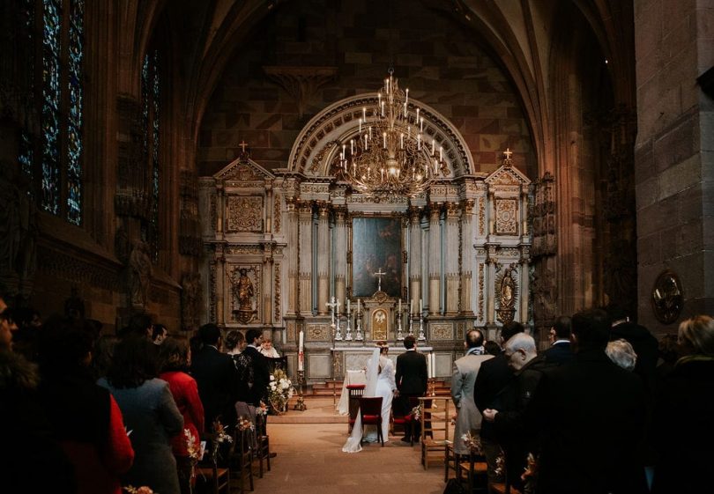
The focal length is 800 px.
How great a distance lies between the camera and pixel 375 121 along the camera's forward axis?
16.1 m

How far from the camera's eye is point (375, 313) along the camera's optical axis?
824 inches

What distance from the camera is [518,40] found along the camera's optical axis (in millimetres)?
20281

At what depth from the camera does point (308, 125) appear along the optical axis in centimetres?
2062

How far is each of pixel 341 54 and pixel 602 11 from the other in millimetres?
7790

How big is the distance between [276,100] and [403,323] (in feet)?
22.3

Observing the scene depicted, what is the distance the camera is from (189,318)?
1931cm

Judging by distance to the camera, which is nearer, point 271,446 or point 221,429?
point 221,429

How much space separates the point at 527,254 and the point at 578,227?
2.01 meters

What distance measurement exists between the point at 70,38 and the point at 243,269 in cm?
872

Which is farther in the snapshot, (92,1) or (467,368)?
(92,1)

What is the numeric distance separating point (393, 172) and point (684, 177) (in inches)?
321

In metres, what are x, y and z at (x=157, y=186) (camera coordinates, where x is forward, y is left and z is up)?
(19.17, 4.77, 1.45)

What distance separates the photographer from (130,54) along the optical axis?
48.4 ft

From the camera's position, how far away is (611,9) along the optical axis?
51.0 feet

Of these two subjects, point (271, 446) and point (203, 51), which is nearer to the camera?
point (271, 446)

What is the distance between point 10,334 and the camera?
9.62 ft

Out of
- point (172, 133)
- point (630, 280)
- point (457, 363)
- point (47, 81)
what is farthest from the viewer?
point (172, 133)

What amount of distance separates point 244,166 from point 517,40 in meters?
7.66

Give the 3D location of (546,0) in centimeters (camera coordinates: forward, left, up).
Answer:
(1978, -466, 608)

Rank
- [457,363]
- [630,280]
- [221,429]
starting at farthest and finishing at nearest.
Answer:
[630,280] > [457,363] > [221,429]

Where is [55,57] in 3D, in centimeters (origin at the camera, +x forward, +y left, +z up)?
(1248, 469, 294)

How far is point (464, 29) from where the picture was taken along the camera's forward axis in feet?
71.8
